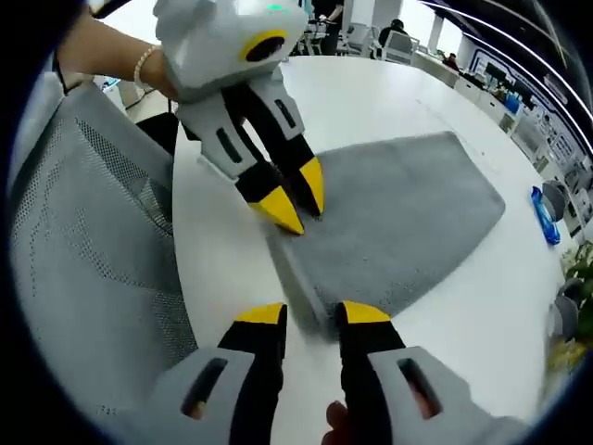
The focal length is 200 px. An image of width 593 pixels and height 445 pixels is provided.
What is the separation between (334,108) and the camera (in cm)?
30.9

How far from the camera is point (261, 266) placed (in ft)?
0.520

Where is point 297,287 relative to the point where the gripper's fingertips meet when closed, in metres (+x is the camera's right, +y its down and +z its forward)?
(-0.018, 0.002, 0.023)

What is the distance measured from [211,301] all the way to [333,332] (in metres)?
0.101

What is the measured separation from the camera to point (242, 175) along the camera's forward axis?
12.4 centimetres

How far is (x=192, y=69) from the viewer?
0.065m

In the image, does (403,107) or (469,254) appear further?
(403,107)

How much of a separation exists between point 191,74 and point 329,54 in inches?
106.88

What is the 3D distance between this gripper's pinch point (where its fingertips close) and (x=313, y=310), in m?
0.023

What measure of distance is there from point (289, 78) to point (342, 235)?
43.2cm

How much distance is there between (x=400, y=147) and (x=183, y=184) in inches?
11.41

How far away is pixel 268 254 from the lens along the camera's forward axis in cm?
16.5

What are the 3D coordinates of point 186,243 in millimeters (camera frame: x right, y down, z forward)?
(-117, 26, 164)

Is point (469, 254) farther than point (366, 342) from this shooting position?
Yes

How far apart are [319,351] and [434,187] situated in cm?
22.1

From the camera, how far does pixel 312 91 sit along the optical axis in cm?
35.1

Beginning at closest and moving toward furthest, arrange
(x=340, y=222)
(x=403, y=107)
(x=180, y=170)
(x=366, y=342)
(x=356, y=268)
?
(x=366, y=342)
(x=356, y=268)
(x=340, y=222)
(x=180, y=170)
(x=403, y=107)

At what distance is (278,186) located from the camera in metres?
0.139

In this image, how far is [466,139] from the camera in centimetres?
32.6

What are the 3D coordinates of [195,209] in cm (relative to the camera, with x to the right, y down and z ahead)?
(-11.9, -0.8, 18.5)

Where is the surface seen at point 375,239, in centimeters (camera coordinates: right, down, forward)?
(6.2, 2.1, 16.9)

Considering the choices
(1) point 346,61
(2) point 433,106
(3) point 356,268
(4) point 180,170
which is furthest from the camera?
(1) point 346,61

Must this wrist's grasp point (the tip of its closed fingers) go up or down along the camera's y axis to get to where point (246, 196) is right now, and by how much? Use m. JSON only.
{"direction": "up", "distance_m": 0.069}

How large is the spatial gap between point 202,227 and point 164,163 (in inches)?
5.81

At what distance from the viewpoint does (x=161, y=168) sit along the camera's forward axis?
0.219 m

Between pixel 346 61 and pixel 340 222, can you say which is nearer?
pixel 340 222

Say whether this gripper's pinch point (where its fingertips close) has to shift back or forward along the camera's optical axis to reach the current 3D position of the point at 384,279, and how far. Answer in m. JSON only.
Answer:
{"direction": "forward", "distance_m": 0.022}
